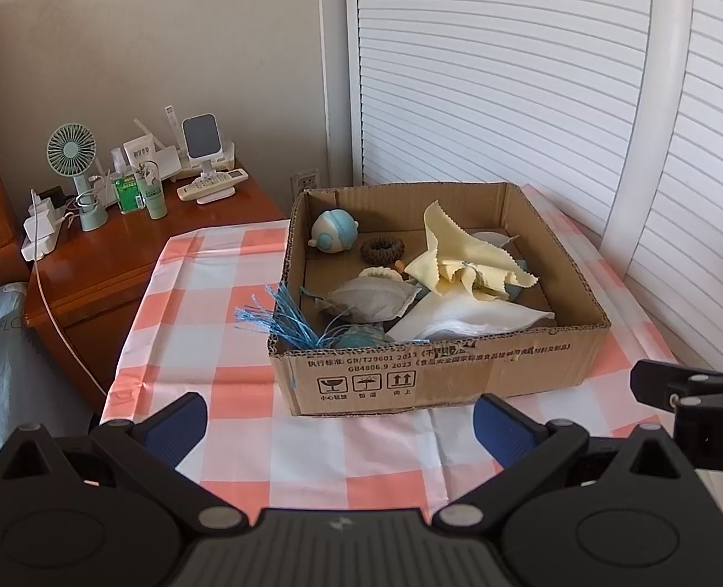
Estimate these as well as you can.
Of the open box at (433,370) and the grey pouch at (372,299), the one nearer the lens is the open box.
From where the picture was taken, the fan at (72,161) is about 593 millimetres away.
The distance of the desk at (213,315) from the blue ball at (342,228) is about 163 millimetres.
